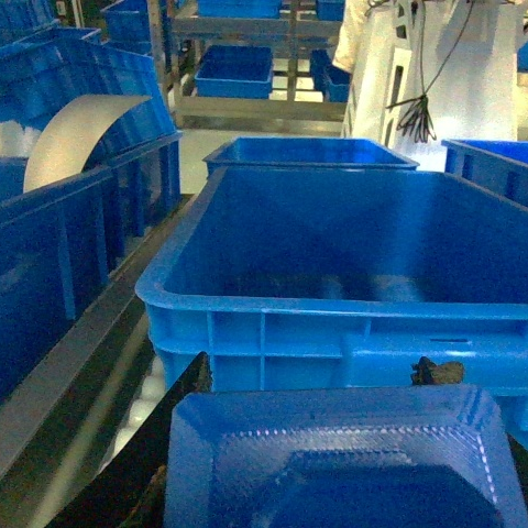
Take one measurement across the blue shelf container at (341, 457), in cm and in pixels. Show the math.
Physical size: about 4.6 cm
Opposite edges: (169, 457), (510, 457)
Size in the image = 510 - 169 = 341 px
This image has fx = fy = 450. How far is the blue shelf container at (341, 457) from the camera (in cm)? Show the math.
Distance from the camera = focal length * physical size / size in the image = 450 * 4.6 / 341 = 6.1 cm
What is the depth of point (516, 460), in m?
0.067
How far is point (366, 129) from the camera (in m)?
1.350
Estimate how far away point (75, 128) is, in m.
0.556
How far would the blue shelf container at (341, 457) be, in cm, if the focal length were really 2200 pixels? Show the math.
Distance from the camera = focal length * physical size / size in the image = 2200 * 4.6 / 341 = 29.7 cm
